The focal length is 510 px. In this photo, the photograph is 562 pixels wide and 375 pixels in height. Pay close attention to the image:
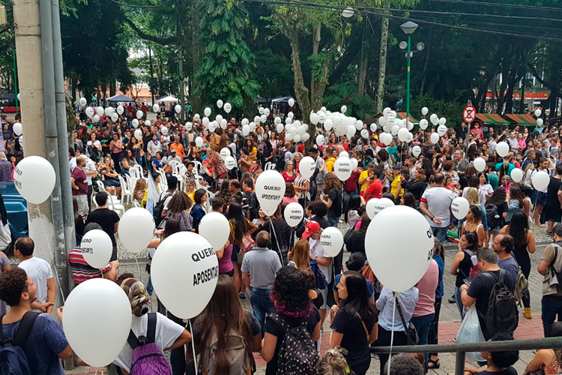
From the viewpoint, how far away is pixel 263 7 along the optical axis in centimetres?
3039

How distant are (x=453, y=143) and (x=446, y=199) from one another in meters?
10.9

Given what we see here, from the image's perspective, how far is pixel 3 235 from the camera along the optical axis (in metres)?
8.16

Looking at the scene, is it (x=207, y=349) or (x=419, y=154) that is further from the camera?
(x=419, y=154)

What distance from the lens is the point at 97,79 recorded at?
34375 mm

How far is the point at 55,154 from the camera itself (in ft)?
18.2

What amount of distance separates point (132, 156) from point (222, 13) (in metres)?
13.7

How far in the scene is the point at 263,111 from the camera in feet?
79.4

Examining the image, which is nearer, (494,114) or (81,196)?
(81,196)

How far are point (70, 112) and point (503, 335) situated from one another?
1130 cm

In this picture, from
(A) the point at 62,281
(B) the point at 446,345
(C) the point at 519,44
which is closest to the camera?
(B) the point at 446,345

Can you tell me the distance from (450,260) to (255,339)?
6.66 metres

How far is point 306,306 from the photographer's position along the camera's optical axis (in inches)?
152

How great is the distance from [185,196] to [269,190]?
1215 millimetres

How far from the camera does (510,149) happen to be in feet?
54.8

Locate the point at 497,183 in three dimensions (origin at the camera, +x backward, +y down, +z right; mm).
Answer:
(-10352, -84, 4385)

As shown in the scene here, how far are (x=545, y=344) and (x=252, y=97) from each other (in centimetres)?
2620

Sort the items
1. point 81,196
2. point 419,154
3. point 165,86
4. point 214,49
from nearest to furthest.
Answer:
point 81,196 → point 419,154 → point 214,49 → point 165,86

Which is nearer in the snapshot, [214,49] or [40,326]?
[40,326]

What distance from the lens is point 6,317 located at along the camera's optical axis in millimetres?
3691

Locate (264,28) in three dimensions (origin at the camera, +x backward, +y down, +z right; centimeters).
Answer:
(-3294, -1023, -104)

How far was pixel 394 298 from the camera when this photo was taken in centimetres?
432

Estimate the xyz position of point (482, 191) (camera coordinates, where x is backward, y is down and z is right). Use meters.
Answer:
(-9.55, 0.08, 3.78)
